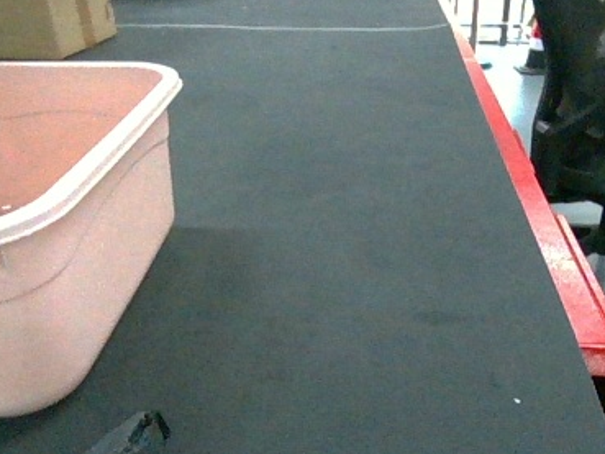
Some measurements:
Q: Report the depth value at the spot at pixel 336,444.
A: That's 382 mm.
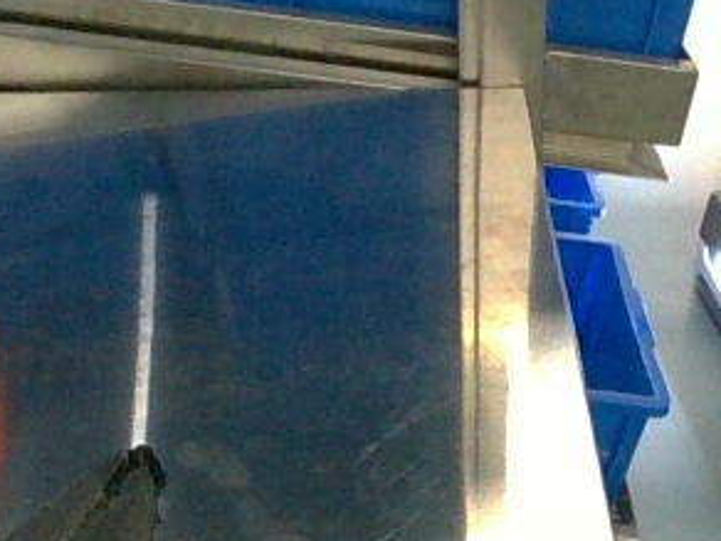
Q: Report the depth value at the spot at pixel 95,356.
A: That's 472 mm.
